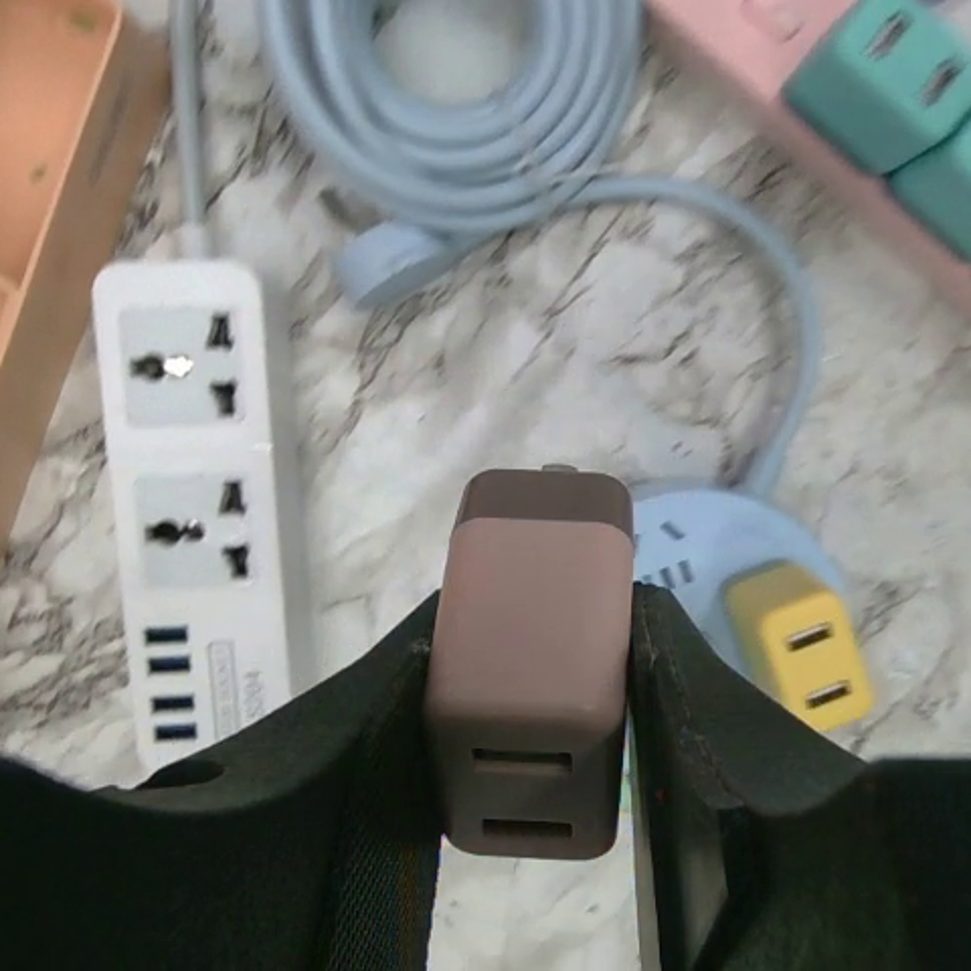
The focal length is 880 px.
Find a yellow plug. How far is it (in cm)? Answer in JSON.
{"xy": [783, 607], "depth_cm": 24.2}
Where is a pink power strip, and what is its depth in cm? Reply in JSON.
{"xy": [731, 45], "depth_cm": 26.5}
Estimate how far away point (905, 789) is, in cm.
3.8
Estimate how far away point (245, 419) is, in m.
0.261
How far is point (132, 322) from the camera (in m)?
0.254
